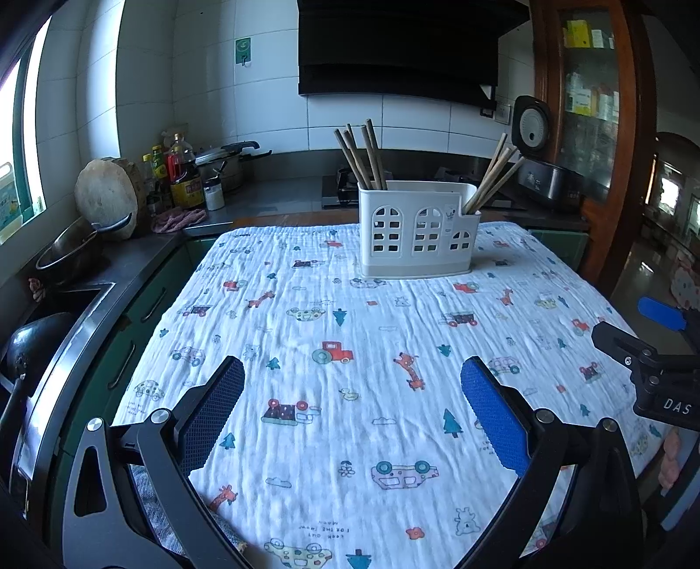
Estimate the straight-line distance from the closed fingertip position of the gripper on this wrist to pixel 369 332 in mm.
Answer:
199

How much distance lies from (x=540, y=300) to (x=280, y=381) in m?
0.405

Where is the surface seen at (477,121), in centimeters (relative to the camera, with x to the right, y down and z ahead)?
(60.9, -79.1, 104.8)

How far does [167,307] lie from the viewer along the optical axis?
1.995 feet

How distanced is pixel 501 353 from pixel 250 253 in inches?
18.48

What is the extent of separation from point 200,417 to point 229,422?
19.1 cm

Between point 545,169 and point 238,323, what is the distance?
1183 millimetres

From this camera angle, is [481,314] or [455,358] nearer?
[455,358]

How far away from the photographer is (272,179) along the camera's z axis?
111.5 centimetres

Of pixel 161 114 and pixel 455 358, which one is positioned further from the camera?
pixel 161 114

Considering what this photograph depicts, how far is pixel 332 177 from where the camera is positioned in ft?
3.504

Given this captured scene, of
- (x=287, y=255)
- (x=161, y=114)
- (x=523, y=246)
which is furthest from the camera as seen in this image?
(x=161, y=114)

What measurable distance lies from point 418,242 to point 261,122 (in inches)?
39.91

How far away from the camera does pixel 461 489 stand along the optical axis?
16.2 centimetres

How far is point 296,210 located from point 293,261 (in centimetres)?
33.1

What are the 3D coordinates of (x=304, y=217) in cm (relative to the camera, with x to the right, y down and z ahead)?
(-12.4, -16.7, 67.0)

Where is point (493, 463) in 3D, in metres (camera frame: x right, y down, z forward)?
(0.126, 0.162, 0.178)

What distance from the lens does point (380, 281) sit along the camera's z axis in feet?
1.386

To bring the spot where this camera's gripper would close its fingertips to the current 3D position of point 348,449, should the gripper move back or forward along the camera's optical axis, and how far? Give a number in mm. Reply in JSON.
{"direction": "forward", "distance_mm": 74}

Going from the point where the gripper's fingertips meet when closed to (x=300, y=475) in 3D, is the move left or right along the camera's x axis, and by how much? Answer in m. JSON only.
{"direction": "left", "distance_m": 0.044}

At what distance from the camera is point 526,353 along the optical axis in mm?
280

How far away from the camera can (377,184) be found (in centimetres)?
34.5

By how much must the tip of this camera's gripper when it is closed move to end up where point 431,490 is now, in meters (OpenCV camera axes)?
(0.065, 0.136, 0.036)

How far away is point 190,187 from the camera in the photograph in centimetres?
76.6

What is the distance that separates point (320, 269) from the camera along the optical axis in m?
0.453

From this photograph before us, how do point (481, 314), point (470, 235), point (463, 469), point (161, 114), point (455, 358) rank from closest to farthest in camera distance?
1. point (463, 469)
2. point (455, 358)
3. point (481, 314)
4. point (470, 235)
5. point (161, 114)

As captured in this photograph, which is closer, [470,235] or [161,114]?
[470,235]
